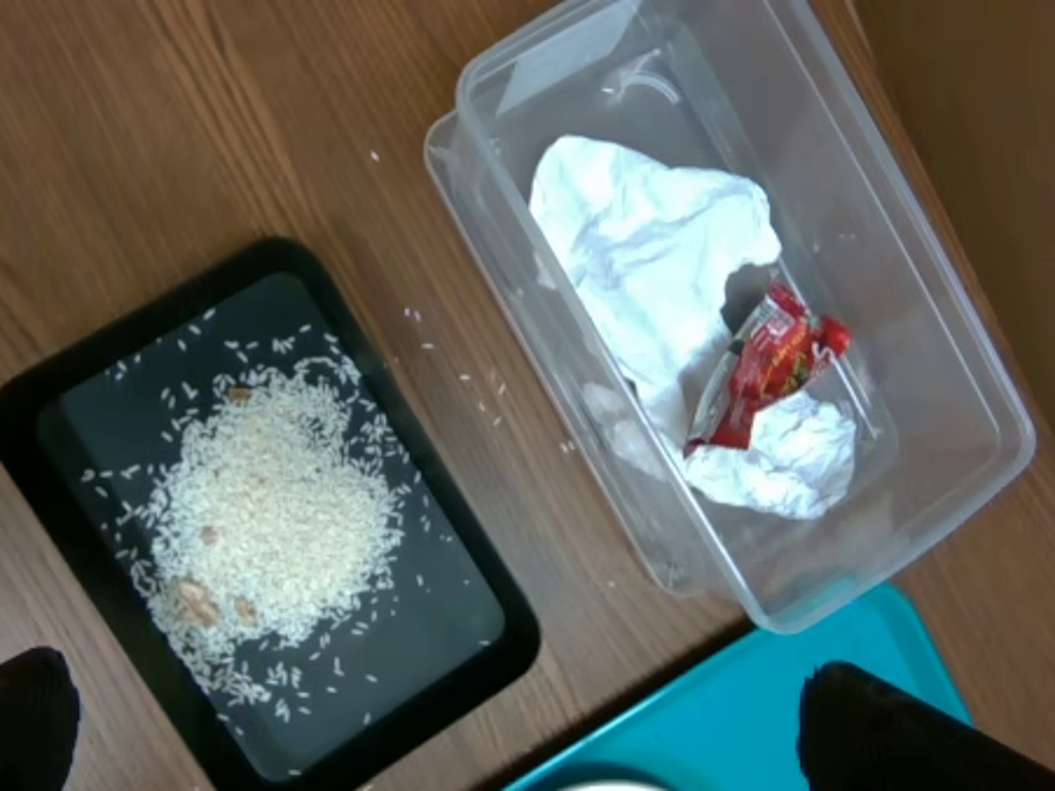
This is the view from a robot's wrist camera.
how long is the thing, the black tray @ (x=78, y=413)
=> 290 mm
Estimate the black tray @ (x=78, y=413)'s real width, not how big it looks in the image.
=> 200 mm
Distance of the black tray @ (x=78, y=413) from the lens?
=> 408 mm
